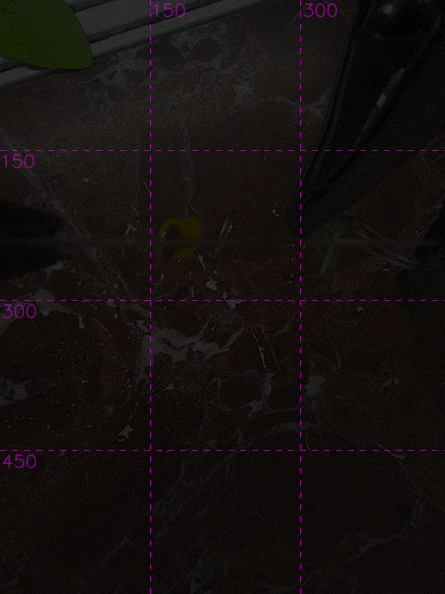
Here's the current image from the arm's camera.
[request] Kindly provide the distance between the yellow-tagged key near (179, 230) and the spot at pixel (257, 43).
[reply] 0.183 m
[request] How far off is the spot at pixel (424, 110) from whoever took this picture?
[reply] 0.085 m
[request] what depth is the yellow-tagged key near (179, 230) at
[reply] 0.347 m
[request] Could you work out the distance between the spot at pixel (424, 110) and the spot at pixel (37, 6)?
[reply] 0.361 m
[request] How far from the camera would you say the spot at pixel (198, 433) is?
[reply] 0.380 m
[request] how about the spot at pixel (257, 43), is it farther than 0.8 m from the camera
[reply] no
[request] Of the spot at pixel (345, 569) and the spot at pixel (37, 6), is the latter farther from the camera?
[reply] no
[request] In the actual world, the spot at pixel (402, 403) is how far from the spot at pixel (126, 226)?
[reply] 0.282 m
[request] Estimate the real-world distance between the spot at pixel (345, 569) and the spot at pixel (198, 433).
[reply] 0.174 m
